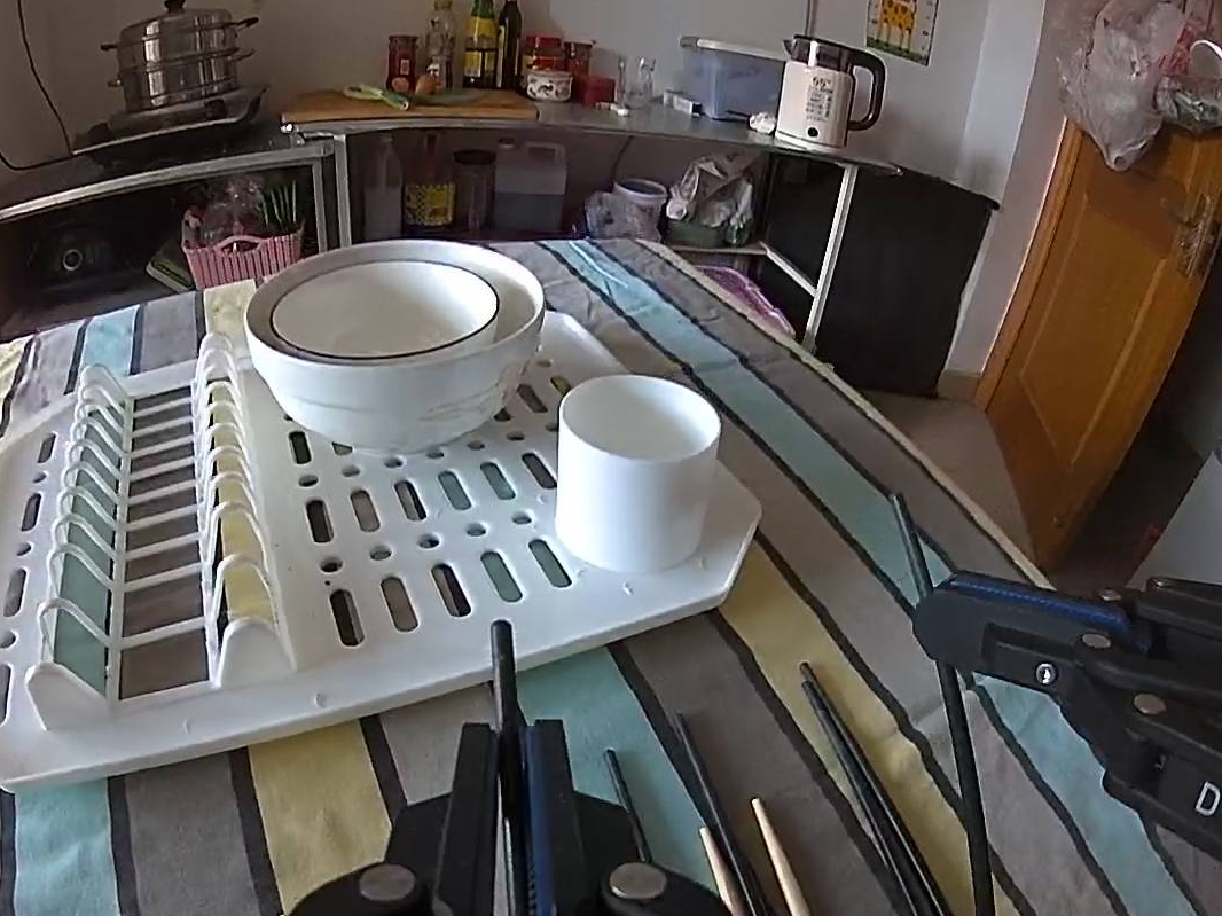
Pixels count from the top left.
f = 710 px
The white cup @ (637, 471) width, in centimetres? Roughly 6.4 cm.
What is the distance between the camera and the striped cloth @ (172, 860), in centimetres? The depth is 21.0 cm.
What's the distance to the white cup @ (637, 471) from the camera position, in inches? It's about 10.4 in away.
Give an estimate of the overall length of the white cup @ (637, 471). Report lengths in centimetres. Somewhere around 9.1 cm.
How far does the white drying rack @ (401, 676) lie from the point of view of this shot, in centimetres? Roughly 25.9 cm.
